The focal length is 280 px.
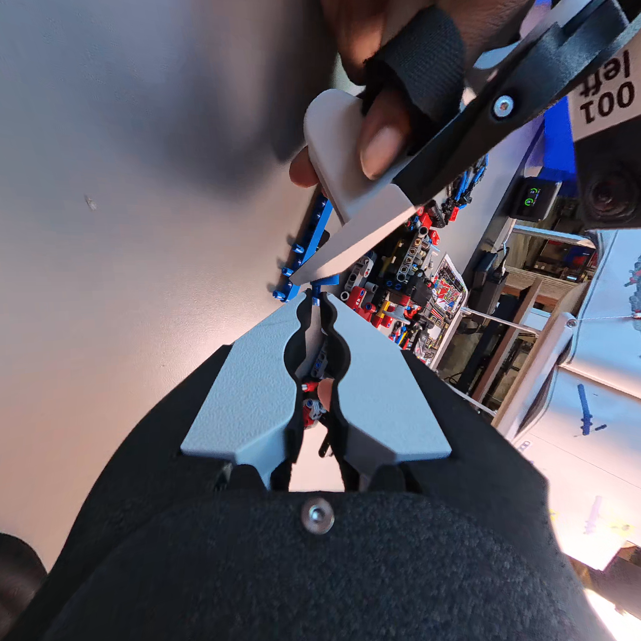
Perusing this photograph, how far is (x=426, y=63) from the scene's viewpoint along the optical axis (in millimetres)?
86

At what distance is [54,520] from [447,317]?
1.689ft

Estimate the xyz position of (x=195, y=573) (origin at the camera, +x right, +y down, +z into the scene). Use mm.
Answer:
(-19, 39, 43)

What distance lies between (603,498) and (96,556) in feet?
1.891

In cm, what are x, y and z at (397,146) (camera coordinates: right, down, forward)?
(2.8, -6.4, 10.2)

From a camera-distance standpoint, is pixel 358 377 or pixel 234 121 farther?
pixel 234 121

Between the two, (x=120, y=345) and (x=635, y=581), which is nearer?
(x=120, y=345)

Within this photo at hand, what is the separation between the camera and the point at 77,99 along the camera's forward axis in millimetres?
87

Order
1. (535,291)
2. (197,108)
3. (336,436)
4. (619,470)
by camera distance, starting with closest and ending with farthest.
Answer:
1. (336,436)
2. (197,108)
3. (619,470)
4. (535,291)

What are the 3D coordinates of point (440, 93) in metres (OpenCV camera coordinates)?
(0.039, -0.073, 0.090)

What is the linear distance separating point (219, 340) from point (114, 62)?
122mm

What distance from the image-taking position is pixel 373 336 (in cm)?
10.1

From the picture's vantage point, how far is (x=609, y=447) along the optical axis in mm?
369

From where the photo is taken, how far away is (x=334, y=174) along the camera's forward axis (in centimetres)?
11.6

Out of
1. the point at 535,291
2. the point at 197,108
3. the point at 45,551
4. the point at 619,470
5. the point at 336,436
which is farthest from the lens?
the point at 535,291

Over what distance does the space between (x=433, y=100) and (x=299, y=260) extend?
109 millimetres

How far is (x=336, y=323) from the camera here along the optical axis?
0.355 feet

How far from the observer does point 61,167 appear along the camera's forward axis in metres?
0.091

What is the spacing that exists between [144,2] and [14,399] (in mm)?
146

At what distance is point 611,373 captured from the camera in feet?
1.198

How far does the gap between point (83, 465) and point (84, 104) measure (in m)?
0.151

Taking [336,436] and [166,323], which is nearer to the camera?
[336,436]

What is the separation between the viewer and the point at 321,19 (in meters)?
0.134
